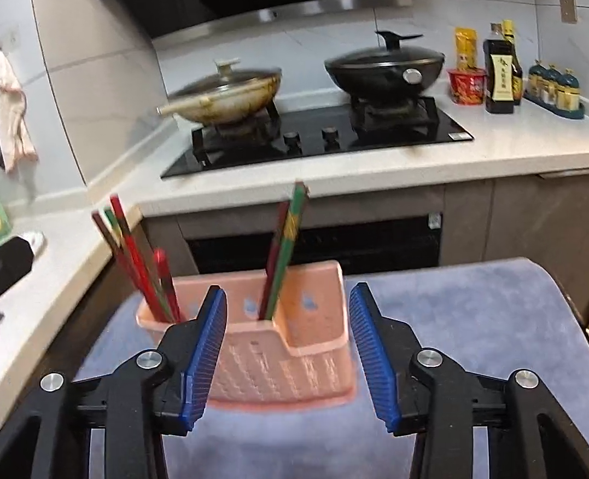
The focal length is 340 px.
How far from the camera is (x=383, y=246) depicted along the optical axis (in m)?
0.742

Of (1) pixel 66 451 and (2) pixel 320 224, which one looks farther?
(2) pixel 320 224

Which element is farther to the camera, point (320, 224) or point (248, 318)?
point (320, 224)

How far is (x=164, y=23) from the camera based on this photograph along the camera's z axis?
890 mm

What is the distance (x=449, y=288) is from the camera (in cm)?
42.3

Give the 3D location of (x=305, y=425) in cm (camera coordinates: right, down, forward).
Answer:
(1.3, 19.3, 31.4)

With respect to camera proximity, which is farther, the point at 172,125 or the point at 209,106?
the point at 172,125

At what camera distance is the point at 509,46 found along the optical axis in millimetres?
684

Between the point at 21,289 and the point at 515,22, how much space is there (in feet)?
5.345

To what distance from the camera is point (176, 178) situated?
77.5 centimetres

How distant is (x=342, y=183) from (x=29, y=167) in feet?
2.636

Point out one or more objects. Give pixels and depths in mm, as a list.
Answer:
- blue mat [476, 335]: 352 mm
- pink basket [285, 362]: 283 mm

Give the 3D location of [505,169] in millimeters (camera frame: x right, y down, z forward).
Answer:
(436, -134, 593)

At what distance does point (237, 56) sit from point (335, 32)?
0.348 meters

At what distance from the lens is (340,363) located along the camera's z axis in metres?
0.292

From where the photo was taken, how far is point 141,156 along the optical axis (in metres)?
0.948

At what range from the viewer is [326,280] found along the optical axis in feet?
0.976
